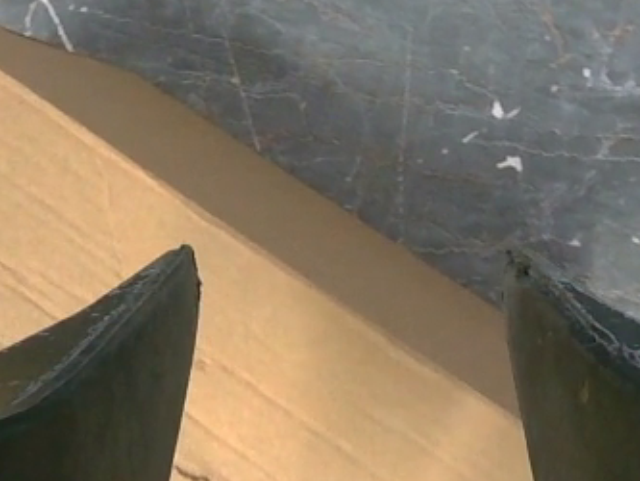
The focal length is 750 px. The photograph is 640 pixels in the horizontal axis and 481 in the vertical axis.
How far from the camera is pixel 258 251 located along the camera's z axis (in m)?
0.184

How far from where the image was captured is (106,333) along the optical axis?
0.337 feet

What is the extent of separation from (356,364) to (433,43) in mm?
204

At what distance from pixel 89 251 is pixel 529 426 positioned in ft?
0.384

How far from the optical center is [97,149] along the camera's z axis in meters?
0.193

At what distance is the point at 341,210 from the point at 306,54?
0.076 meters

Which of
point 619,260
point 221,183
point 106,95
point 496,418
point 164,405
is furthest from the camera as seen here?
point 619,260

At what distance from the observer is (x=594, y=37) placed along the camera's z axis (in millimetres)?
321

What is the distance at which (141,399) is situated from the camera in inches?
4.45

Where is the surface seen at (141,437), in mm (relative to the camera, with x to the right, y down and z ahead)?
(-26, 29, 114)

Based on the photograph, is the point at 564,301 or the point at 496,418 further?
the point at 496,418

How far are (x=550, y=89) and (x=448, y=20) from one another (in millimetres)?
56

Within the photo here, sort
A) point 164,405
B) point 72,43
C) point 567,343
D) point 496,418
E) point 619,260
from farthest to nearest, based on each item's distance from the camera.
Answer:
1. point 72,43
2. point 619,260
3. point 496,418
4. point 164,405
5. point 567,343

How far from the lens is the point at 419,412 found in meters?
0.177

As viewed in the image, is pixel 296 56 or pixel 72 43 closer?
pixel 296 56

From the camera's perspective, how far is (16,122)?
7.73 inches

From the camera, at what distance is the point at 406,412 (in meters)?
0.178

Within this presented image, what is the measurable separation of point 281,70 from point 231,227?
0.190m

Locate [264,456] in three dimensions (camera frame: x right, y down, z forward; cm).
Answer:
(-1.3, 5.2, 18.6)

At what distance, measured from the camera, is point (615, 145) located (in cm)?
32.7

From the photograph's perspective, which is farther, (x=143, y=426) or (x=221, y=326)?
(x=221, y=326)

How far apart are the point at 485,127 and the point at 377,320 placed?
180mm

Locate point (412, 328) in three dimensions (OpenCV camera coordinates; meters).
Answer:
(0.024, 0.023, 0.198)
